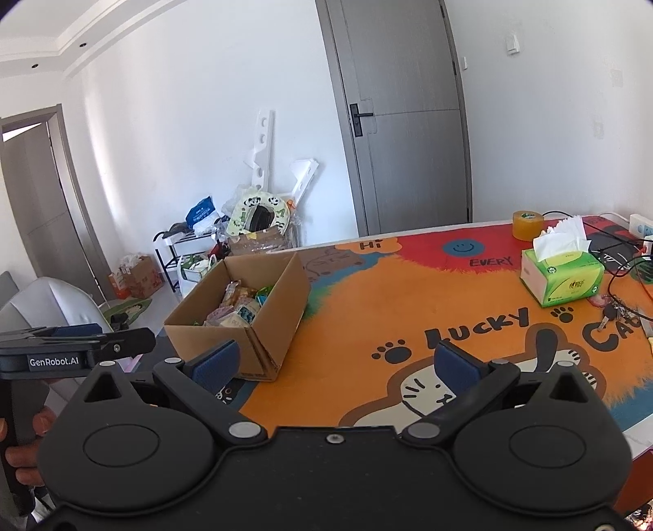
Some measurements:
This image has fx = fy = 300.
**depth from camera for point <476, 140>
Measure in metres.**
1.718 m.

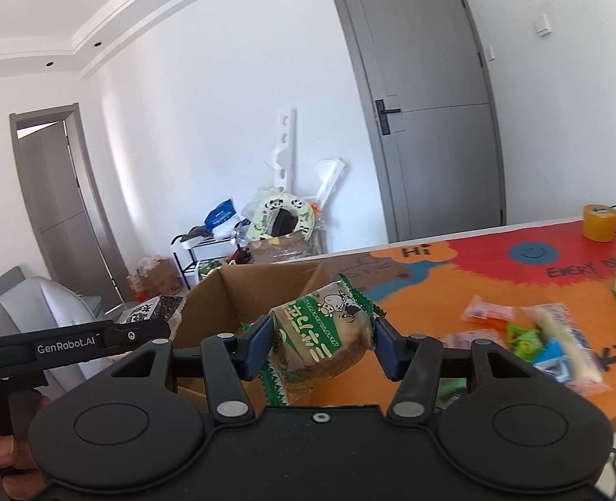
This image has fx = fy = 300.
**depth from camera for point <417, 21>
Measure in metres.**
1.400 m.

